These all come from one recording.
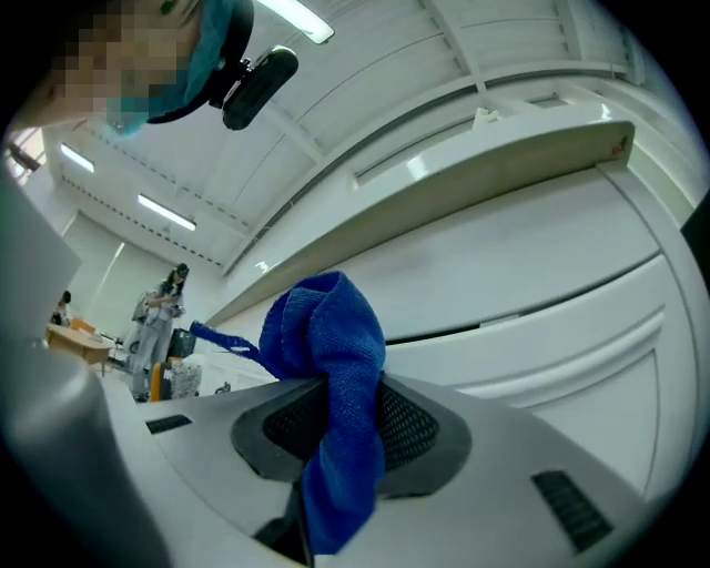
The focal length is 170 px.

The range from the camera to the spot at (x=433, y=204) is 12.3 centimetres.
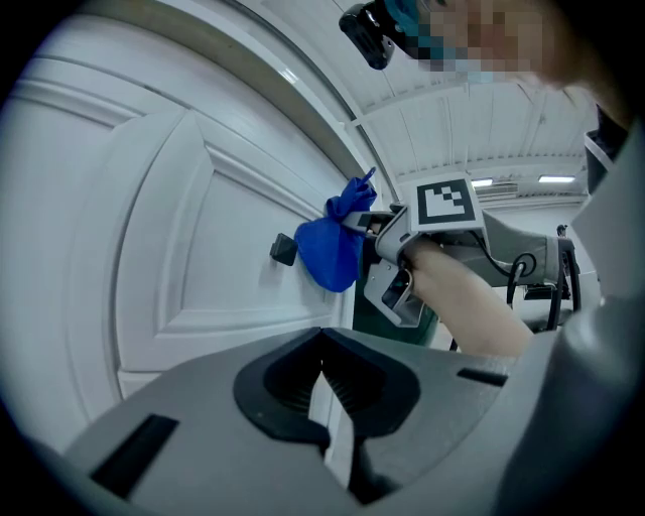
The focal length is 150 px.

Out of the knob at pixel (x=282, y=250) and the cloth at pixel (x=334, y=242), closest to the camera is the knob.
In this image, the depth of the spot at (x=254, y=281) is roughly 14.6 centimetres.
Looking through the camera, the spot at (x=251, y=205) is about 14.4 centimetres away.
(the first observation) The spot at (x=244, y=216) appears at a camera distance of 246.7 centimetres.
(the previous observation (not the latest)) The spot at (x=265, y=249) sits 217.6 centimetres from the camera.
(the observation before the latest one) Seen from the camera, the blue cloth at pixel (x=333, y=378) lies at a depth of 8.9 centimetres.
